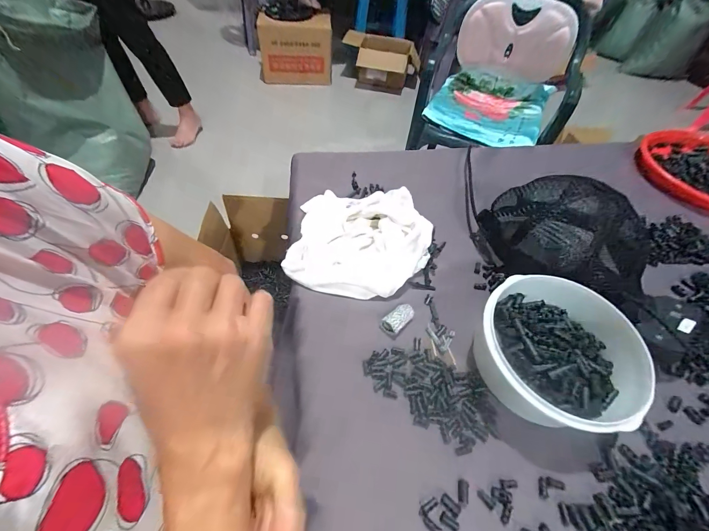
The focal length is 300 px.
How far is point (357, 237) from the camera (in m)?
0.409
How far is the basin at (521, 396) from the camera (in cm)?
33.9
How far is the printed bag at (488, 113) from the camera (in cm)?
102.1
